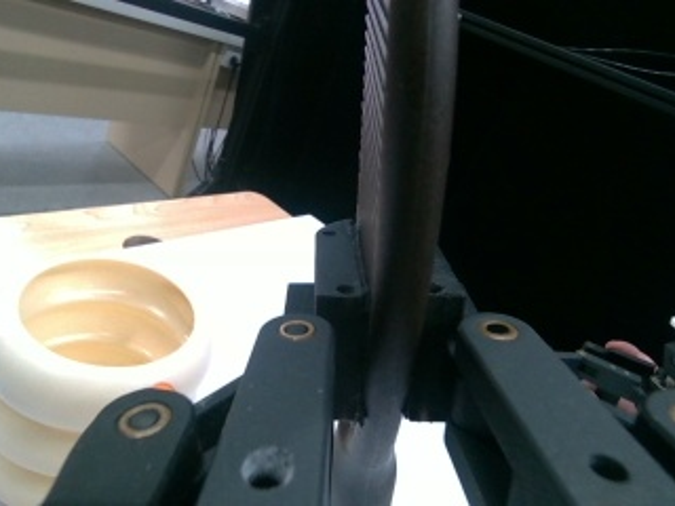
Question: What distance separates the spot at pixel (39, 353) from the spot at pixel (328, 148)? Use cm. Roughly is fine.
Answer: 129 cm.

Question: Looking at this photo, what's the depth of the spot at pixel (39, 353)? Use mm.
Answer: 177 mm.

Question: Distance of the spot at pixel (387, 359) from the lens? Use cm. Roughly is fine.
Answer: 8 cm.

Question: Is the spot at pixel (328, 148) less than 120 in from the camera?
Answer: Yes.

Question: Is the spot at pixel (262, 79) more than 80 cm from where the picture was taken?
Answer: Yes.

